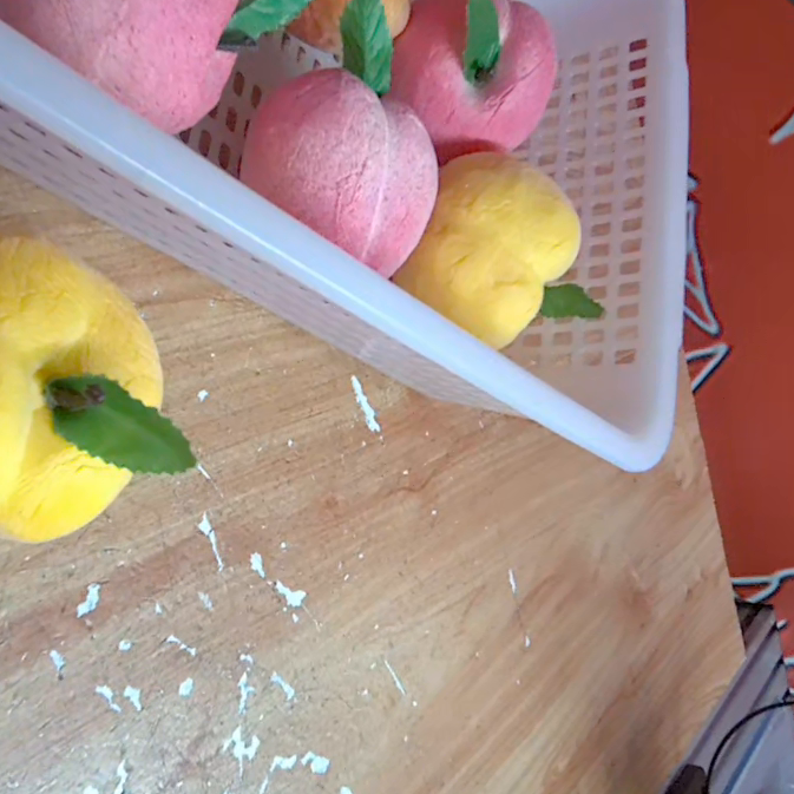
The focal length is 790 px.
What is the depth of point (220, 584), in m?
0.30
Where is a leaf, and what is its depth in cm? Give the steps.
Location: (102, 418)
Opposite edges: (48, 382), (182, 471)
Apparent size = sqrt((182 - 48)^2 + (471 - 382)^2) = 161 px
Actual size: about 3.7 cm
Depth = focal length * actual size / apparent size = 790 * 3.7 / 161 = 18.2 cm
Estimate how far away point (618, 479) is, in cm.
52.2
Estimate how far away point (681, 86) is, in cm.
37.7
